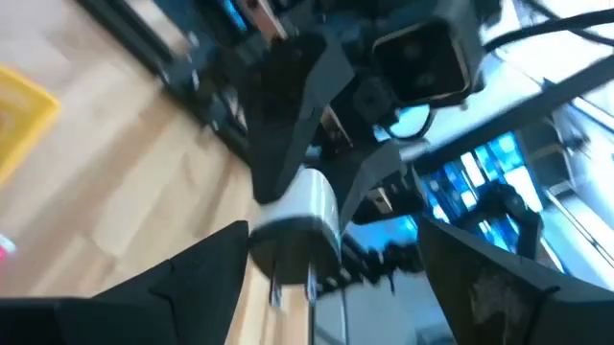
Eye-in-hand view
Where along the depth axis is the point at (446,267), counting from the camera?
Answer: Looks like 8.8 centimeters.
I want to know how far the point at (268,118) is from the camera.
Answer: About 14.2 centimeters from the camera.
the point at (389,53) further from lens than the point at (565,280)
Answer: Yes
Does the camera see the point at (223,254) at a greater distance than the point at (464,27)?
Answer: No
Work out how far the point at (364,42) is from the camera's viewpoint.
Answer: Its depth is about 17.2 centimeters.
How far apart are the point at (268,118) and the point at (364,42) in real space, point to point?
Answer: Just about 7.5 centimeters.
